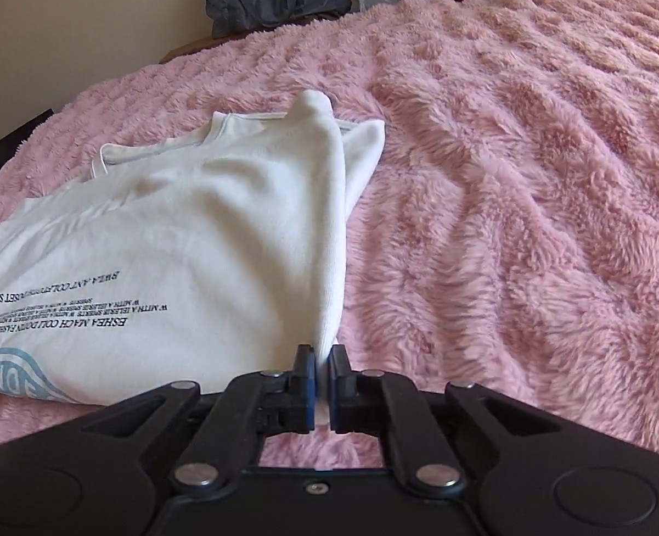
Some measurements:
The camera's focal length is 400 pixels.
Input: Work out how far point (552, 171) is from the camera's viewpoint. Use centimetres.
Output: Around 25.5 cm.
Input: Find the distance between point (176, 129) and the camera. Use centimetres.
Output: Around 46.5 cm.
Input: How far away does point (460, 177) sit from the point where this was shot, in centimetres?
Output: Around 26.9 cm.
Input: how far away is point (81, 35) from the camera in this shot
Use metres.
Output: Around 1.444 m.
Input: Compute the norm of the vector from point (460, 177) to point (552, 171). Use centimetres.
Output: Around 7.0 cm.
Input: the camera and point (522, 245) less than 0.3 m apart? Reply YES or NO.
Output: YES.
